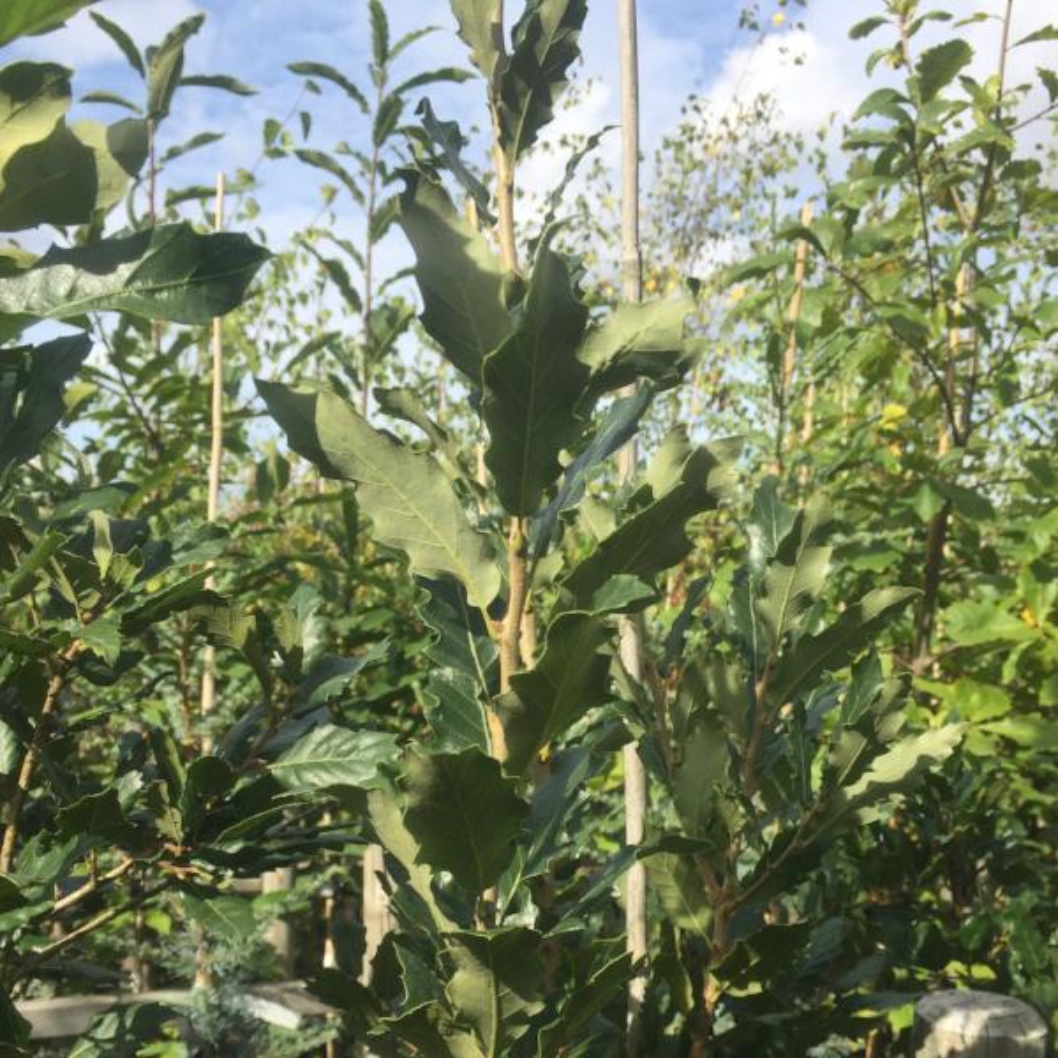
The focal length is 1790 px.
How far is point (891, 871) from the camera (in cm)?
257.8
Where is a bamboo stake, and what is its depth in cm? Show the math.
Position in the image: (216, 505)
Opposite edges: (201, 984), (223, 173)
Apparent size = √((223 − 201)² + (984 − 173)²) = 811 px
Real size ≈ 135.0 cm
Distance from the camera = focal length × real size ÷ apparent size = 1790 × 135.0 ÷ 811 = 298.0 cm
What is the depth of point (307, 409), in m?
1.543
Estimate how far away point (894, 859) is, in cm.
256.8
